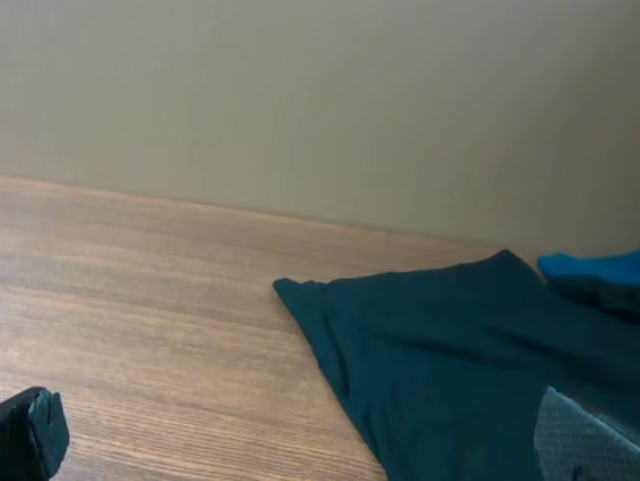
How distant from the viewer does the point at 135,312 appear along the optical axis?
0.43 meters

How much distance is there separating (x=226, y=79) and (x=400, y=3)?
7.92 inches

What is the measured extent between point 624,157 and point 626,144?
0.01 meters

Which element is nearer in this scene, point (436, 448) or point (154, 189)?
point (436, 448)

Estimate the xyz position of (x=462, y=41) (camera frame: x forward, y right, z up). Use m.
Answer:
(0.526, 0.146, 0.204)

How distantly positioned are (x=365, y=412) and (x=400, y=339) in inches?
3.47

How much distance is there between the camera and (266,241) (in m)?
0.57

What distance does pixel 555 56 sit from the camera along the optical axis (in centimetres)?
52.4

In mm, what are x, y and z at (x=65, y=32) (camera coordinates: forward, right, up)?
(552, -284, 232)

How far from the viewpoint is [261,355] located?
399 millimetres

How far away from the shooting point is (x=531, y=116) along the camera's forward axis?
555 mm

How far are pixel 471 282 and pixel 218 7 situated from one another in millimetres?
387

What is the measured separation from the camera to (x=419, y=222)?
2.041ft

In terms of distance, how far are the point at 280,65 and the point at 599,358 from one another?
1.352 ft

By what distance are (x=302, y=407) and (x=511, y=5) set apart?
1.409ft

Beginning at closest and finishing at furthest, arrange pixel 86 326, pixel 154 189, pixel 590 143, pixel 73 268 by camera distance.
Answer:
pixel 86 326
pixel 73 268
pixel 590 143
pixel 154 189

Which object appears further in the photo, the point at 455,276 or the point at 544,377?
the point at 455,276

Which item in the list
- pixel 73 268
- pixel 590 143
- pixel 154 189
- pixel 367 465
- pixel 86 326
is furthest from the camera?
pixel 154 189

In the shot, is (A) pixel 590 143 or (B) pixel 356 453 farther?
(A) pixel 590 143

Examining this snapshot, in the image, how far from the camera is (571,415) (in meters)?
0.09

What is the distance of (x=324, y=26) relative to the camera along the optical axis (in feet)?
1.74

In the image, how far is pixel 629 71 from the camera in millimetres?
526

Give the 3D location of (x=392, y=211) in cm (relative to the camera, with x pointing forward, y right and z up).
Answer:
(61.9, 8.7, 3.5)
